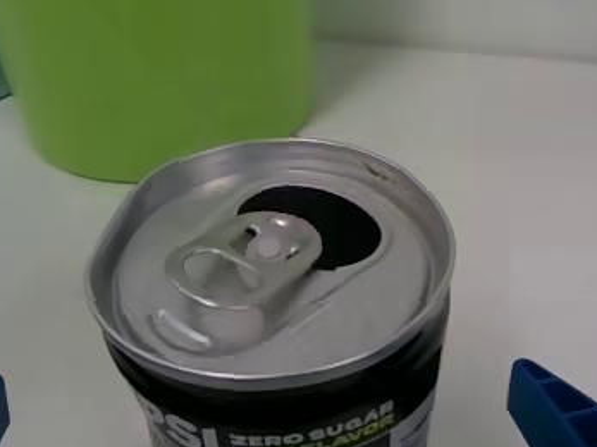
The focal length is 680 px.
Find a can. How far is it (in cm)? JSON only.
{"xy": [283, 349], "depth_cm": 8.1}
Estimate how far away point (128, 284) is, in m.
0.095
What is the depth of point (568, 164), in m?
0.276
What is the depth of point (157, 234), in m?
0.103
